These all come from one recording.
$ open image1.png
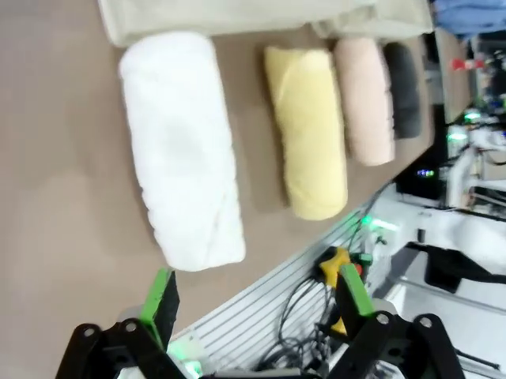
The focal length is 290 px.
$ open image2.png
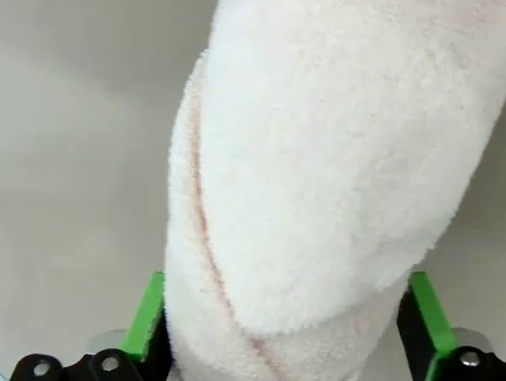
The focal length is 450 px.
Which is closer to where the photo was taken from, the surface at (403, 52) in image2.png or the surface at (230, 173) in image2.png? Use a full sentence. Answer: Of the surface at (403, 52) in image2.png and the surface at (230, 173) in image2.png, the camera is closer to the surface at (403, 52) in image2.png.
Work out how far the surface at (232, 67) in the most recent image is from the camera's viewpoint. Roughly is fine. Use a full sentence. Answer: The estimated depth of the surface at (232, 67) in the most recent image from the camera is 9 centimetres.
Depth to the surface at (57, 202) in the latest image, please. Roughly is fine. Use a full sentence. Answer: The camera sees the surface at (57, 202) in the latest image at a depth of 21 centimetres.
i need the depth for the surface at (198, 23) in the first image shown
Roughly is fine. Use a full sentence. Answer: The range from the camera to the surface at (198, 23) in the first image shown is 22 centimetres.
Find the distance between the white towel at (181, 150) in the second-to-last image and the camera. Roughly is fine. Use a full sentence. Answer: The depth at the white towel at (181, 150) in the second-to-last image is 22 centimetres.
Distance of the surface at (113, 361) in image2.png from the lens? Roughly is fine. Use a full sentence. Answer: The distance from the camera to the surface at (113, 361) in image2.png is 10 centimetres.
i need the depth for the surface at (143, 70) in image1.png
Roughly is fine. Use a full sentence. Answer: Looking through the camera, the surface at (143, 70) in image1.png is about 19 centimetres away.
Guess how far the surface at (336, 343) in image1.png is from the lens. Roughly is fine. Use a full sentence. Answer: The camera is separated from the surface at (336, 343) in image1.png by 81 centimetres.
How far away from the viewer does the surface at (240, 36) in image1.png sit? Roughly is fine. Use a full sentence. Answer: From where the picture was taken, the surface at (240, 36) in image1.png is about 31 centimetres away.
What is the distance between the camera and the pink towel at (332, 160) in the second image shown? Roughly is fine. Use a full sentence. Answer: Relative to the camera, the pink towel at (332, 160) in the second image shown sits at a depth of 8 centimetres.
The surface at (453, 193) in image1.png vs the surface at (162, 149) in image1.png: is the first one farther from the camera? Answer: yes
